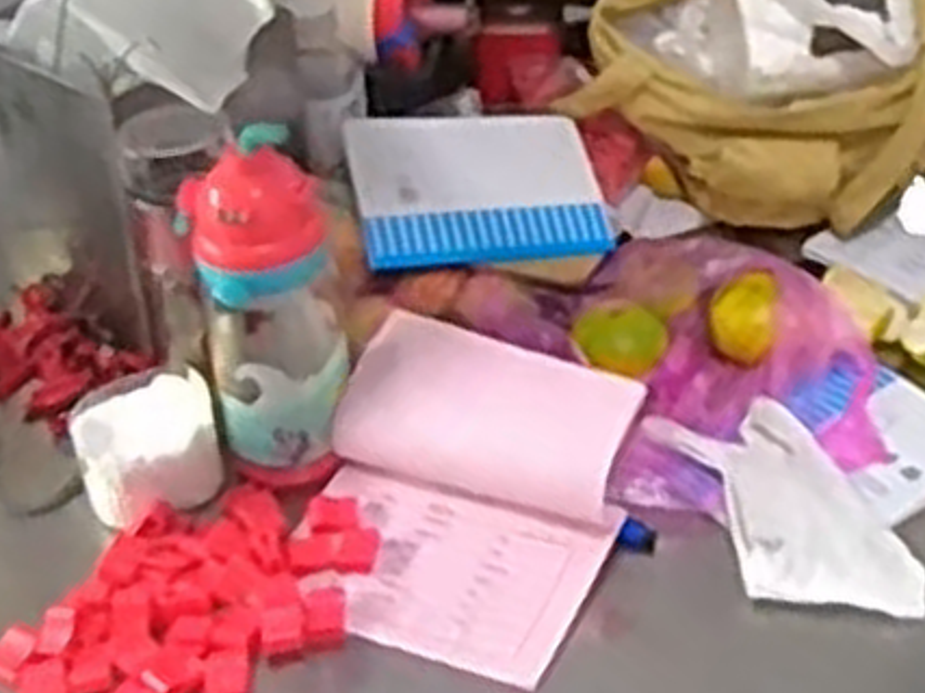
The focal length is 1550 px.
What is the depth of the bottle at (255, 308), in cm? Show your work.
Edges: (240, 136), (302, 486)
Actual size ~ 20.1 cm
Size in the image = sqrt((302 - 240)**2 + (486 - 136)**2) = 355 px
Depth = focal length * actual size / size in the image = 1550 * 20.1 / 355 = 87.8 cm
